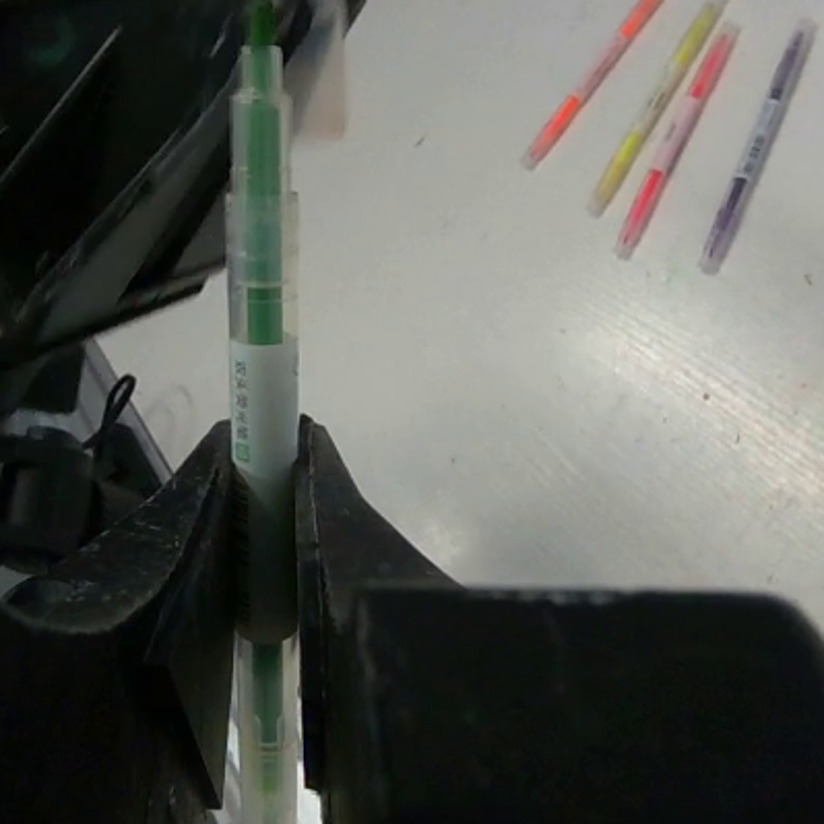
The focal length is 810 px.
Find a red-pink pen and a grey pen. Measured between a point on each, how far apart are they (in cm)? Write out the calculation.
Red-pink pen: pixel (707, 75), depth ≈ 46.8 cm
Grey pen: pixel (789, 65), depth ≈ 43.7 cm
Gap in the image plane ≈ 3.0 cm
Depth gap = 46.8 − 43.7 = 3.1 cm
Straight-line distance = √(gap in the image plane² + depth gap²) = √(3.0² + 3.1²) = 4.3 cm
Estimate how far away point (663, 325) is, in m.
0.436
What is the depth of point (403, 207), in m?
0.580
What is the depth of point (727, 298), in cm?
42.0
